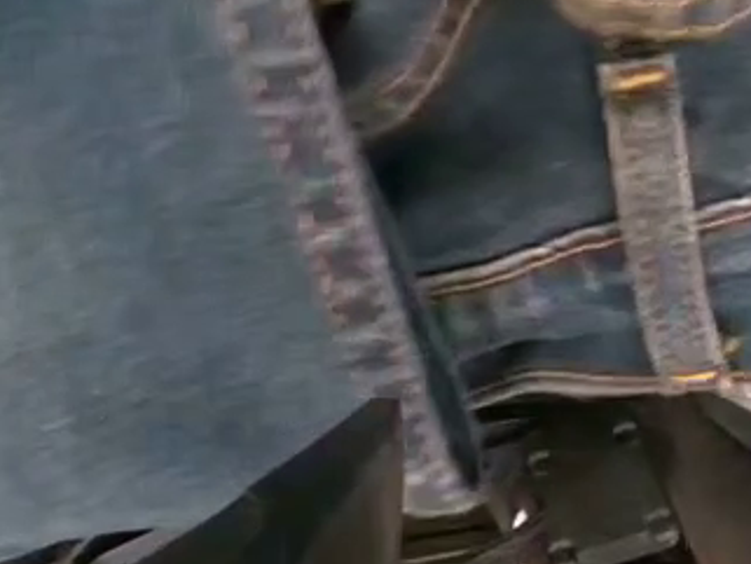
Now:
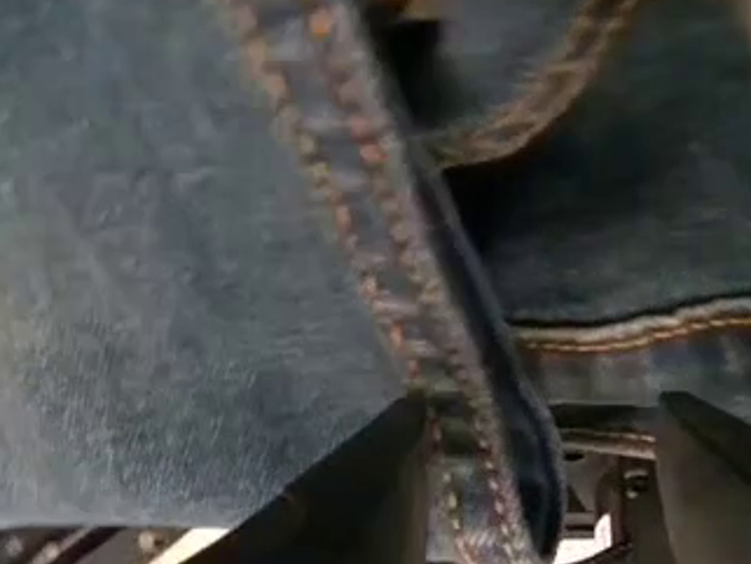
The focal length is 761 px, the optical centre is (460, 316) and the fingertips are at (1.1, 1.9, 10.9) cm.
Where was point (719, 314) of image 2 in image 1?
[576, 242]
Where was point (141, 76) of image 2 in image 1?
[128, 56]
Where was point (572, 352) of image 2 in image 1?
[470, 290]
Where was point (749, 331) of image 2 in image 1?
[600, 252]
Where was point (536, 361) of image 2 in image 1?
[444, 309]
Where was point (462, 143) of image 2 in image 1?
[371, 106]
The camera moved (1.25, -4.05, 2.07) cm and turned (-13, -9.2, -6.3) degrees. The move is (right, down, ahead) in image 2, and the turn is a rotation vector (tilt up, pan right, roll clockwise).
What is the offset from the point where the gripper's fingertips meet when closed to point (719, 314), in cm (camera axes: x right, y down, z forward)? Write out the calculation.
Same point in image 1: (576, 242)
Lens distortion: small
Without the rotation = (576, 242) rotated by (13, 9.2, 6.3) degrees = (733, 76)
Disparity in y = 76 - 314 = -238 px
Pixels from centre = 76 - 316 = -240 px
Depth = (focal length × move down - pixels from centre × move ahead) / disparity = (761 × (-4.05) - (-240) × 2.07) / (-238) = (-3082.05 - (-496.8)) / (-238) = -2585.25 / (-238) = 10.9 cm
Right of the camera = (x - centre x) × depth / focal length = (719 - 460) × 10.9 / 761 = 3.7 cm
Down from the camera = (y - centre y) × depth / focal length = (314 - 316) × 10.9 / 761 = 0.0 cm
From the fingertips = (right, down, depth) - fingertips = (3.7, 0.0, 10.9) - (1.1, 1.9, 10.9) = (2.6, -1.9, 0.0) cm
Between the fingers? maybe
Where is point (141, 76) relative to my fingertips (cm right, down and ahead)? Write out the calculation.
Same point in image 1: (128, 56)
Lens distortion: small
Without the rotation = (128, 56) rotated by (13, 9.2, 6.3) degrees = (278, -167)
Disparity in y = -167 - 76 = -243 px
Pixels from centre = -167 - 316 = -483 px
Depth = (focal length × move down - pixels from centre × move ahead) / disparity = (761 × (-4.05) - (-483) × 2.07) / (-243) = (-3082.05 - (-999.81)) / (-243) = -2082.24 / (-243) = 8.6 cm
Right of the camera = (x - centre x) × depth / focal length = (141 - 460) × 8.6 / 761 = -3.6 cm
Down from the camera = (y - centre y) × depth / focal length = (76 - 316) × 8.6 / 761 = -2.7 cm
From the fingertips = (right, down, depth) - fingertips = (-3.6, -2.7, 8.6) - (1.1, 1.9, 10.9) = (-4.7, -4.6, -2.3) cm
Between the fingers? no
